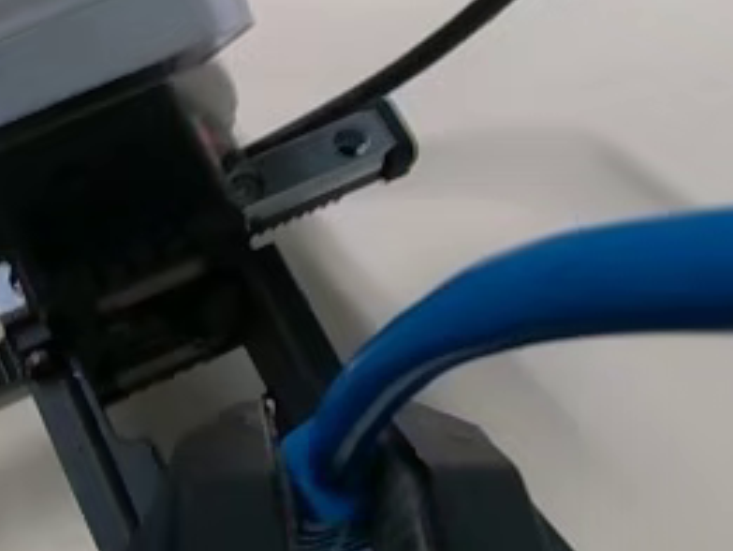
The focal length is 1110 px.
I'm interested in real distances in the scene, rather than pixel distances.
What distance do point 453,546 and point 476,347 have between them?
1.3 centimetres

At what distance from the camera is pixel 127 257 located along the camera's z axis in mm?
168

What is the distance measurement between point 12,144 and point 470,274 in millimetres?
106

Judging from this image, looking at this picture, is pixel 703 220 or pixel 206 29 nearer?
pixel 703 220

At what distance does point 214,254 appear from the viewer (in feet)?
0.563

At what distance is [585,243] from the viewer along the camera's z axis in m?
0.064

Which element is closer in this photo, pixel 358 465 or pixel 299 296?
pixel 358 465

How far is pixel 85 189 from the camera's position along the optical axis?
0.167 meters

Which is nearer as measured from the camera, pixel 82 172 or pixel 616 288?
pixel 616 288

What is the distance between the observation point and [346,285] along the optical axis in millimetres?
252

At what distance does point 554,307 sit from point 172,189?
113 millimetres

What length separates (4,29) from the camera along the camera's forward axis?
5.32 inches

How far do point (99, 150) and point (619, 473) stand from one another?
112mm

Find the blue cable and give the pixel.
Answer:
(725, 262)

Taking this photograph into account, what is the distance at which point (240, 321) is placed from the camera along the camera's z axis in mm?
182

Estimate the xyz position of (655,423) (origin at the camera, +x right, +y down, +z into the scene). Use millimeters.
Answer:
(54, 29, 219)

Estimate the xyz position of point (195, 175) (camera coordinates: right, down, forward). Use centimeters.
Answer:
(-2.6, -1.5, 17.0)

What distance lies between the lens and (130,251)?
0.168 meters
